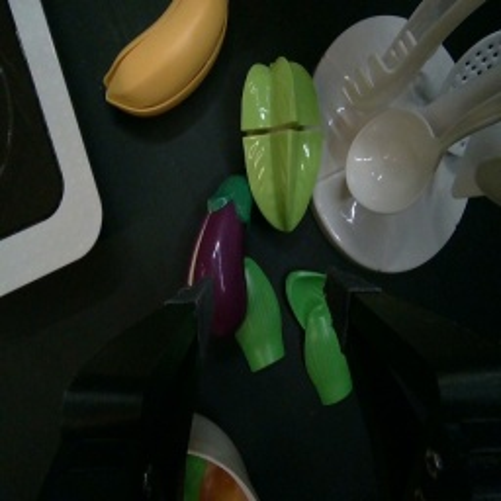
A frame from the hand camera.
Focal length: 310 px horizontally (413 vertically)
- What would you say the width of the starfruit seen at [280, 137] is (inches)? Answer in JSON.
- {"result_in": 2}
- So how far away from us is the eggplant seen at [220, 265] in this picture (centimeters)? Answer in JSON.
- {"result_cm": 18}
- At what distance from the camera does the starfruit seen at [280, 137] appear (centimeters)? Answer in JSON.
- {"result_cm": 18}
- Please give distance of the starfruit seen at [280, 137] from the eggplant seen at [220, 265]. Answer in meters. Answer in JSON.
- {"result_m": 0.06}
